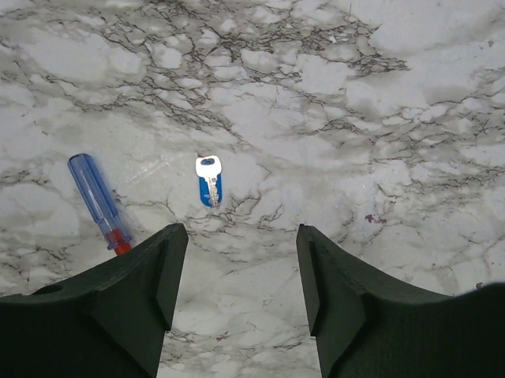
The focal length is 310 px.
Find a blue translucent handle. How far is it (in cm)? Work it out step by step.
Location: (91, 187)
Opposite edges: (89, 208), (110, 197)
Size in pixels = √((110 - 89)² + (208 - 197)²) = 24 px
Actual size ≈ 2.1 cm
Distance from the camera = focal length × actual size / size in pixels = 310 × 2.1 / 24 = 27.1 cm
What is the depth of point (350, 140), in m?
0.33
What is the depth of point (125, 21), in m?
0.31
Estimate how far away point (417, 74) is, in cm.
33.8
